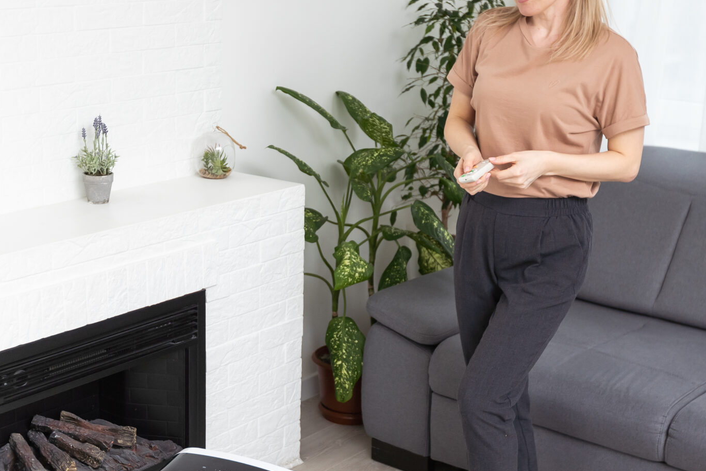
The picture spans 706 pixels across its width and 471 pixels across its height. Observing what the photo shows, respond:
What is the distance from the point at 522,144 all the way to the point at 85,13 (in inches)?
43.7

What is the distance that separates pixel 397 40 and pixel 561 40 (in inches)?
60.2

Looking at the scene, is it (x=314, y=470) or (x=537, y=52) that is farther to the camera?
(x=314, y=470)

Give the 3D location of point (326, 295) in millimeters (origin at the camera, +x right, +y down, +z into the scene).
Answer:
(-86, 192, 3683)

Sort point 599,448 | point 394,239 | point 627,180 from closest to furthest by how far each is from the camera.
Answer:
point 627,180
point 599,448
point 394,239

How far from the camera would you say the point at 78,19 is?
2.72 m

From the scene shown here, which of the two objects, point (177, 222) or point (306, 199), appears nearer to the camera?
point (177, 222)

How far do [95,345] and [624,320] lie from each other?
1.47 meters

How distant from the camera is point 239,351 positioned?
2978 mm

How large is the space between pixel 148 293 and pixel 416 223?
40.2 inches

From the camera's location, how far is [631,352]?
2920mm

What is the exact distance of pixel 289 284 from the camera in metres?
3.09

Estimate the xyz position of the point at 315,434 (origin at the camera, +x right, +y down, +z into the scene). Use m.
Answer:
(-0.11, 0.60, 3.45)

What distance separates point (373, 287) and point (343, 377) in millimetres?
489

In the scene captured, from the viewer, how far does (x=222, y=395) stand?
9.70 feet

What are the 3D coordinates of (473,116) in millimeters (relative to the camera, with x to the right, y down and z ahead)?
(269, -265, 2577)

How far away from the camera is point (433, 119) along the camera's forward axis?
3.86m

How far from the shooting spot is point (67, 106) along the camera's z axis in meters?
2.74

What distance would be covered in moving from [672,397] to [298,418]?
41.6 inches

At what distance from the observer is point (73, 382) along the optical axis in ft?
8.30

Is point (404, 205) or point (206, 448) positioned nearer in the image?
point (206, 448)

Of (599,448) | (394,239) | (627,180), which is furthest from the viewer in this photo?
(394,239)

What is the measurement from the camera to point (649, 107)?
11.8 feet
